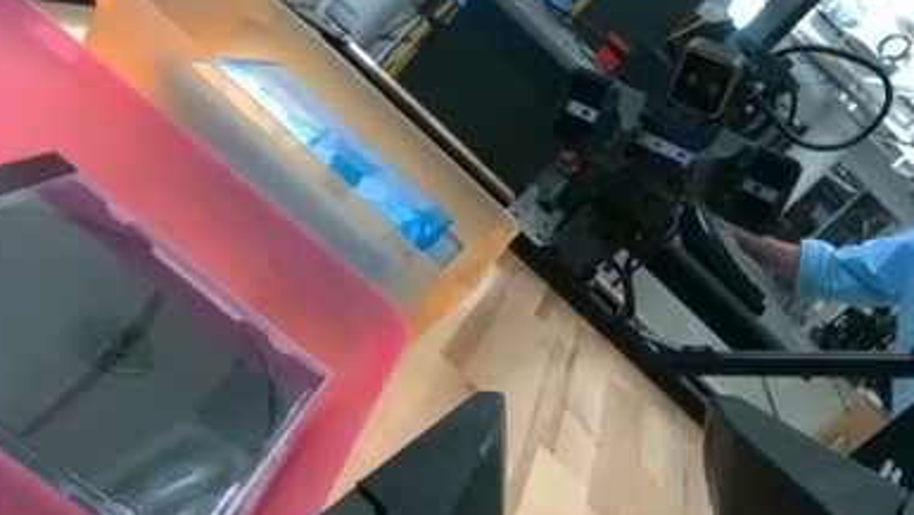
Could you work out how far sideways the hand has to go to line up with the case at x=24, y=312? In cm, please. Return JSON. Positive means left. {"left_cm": 17.7}
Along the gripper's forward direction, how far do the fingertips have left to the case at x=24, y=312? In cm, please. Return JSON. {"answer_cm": 13.1}
